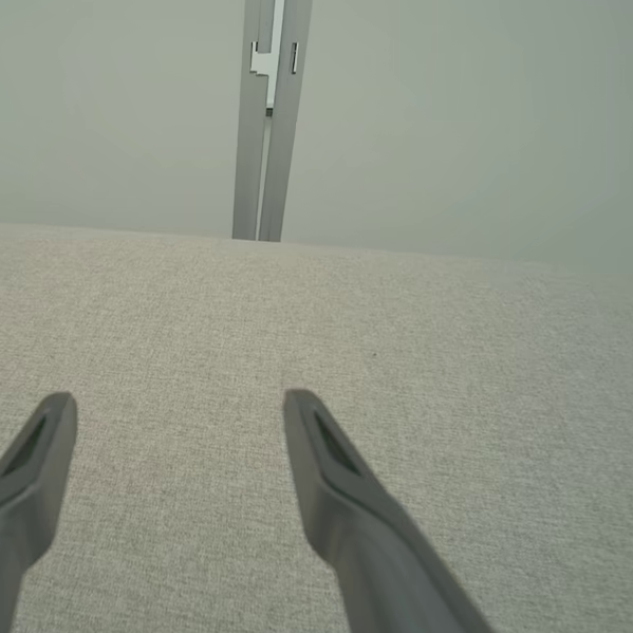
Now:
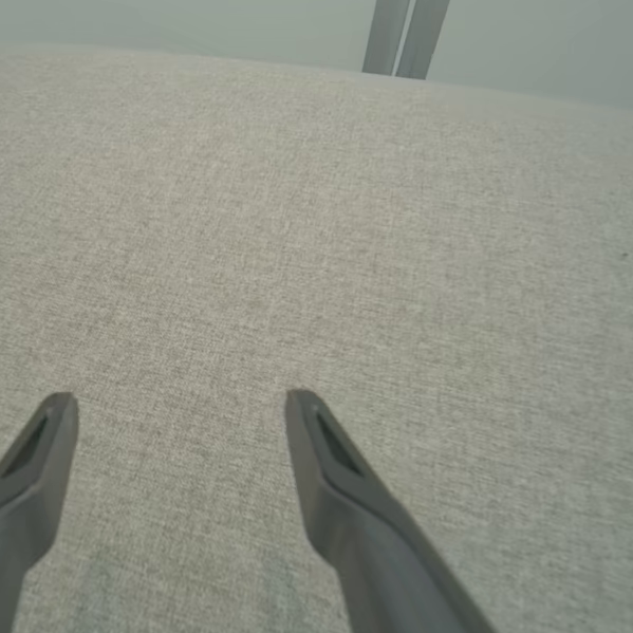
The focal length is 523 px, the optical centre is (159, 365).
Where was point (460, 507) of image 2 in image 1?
[258, 520]
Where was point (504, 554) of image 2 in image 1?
[285, 545]
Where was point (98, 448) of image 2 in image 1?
hidden
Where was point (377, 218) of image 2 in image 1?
[213, 343]
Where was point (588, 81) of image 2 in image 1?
[398, 229]
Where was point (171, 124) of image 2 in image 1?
[72, 285]
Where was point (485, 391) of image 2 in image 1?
[277, 448]
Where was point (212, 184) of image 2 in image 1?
[100, 326]
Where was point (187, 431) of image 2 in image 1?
[80, 492]
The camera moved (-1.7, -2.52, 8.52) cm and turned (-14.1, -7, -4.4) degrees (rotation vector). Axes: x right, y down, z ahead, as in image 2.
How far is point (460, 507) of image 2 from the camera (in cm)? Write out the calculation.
Same point in image 1: (258, 520)
Lens distortion: small
Without the rotation = (258, 520) rotated by (14.1, 7, 4.4) degrees = (313, 399)
Parallax in x = 313 − 460 = -147 px
Pixels from centre = 313 − 159 = 154 px
Depth = (focal length × move right − pixels from centre × move ahead) / parallax = (523 × (-1.7) − 154 × 8.52) / (-147) = (-889.1 − 1312.08) / (-147) = -2201.18 / (-147) = 15.0 cm
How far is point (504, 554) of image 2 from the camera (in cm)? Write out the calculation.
Same point in image 1: (285, 545)
Lens distortion: small
Without the rotation = (285, 545) rotated by (14.1, 7, 4.4) degrees = (337, 425)
Parallax in x = 337 − 504 = -167 px
Pixels from centre = 337 − 159 = 178 px
Depth = (focal length × move right − pixels from centre × move ahead) / parallax = (523 × (-1.7) − 178 × 8.52) / (-167) = (-889.1 − 1516.56) / (-167) = -2405.66 / (-167) = 14.4 cm
